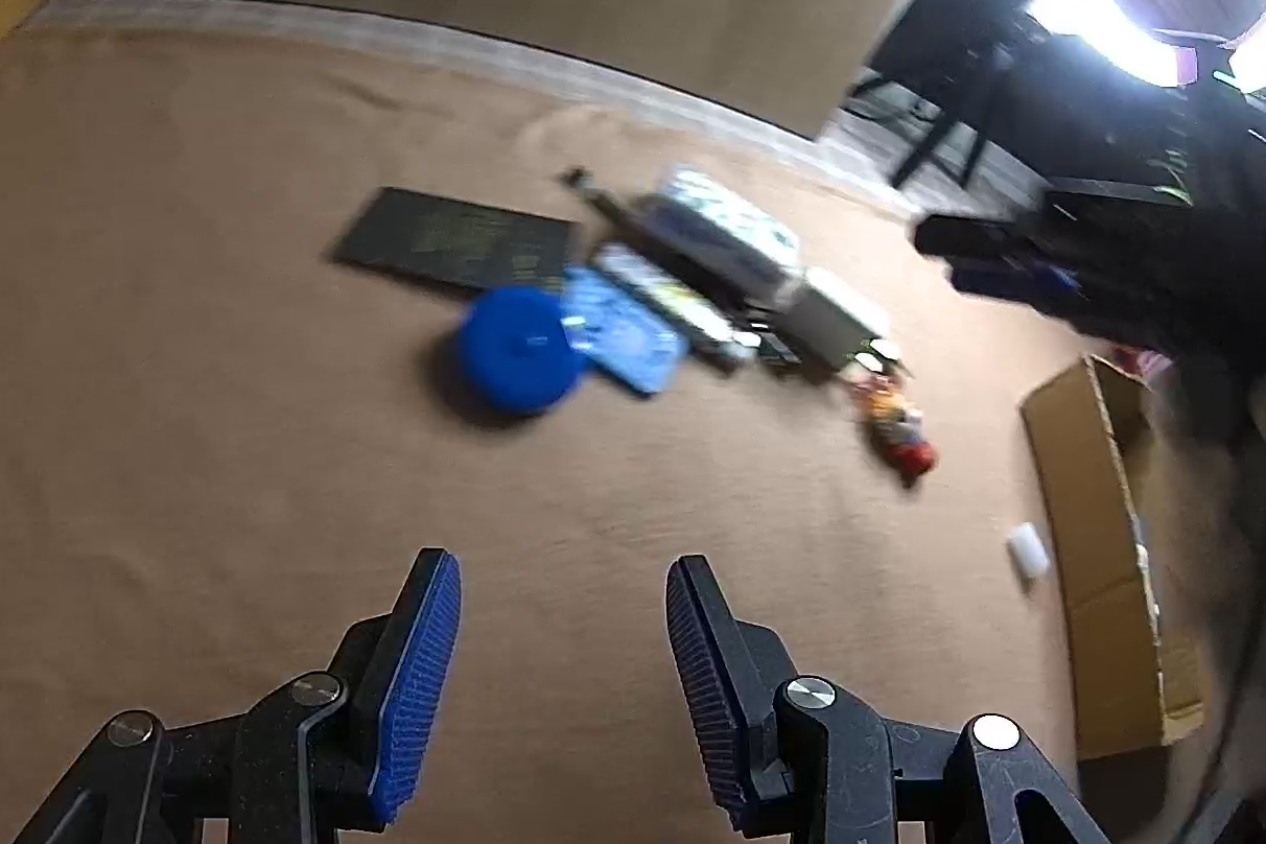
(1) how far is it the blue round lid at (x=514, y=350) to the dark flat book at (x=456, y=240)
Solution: 63 mm
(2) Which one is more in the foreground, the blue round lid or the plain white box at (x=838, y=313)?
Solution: the blue round lid
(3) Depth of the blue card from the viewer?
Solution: 269 mm
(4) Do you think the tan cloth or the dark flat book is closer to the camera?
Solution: the tan cloth
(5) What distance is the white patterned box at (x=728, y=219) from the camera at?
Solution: 282 mm
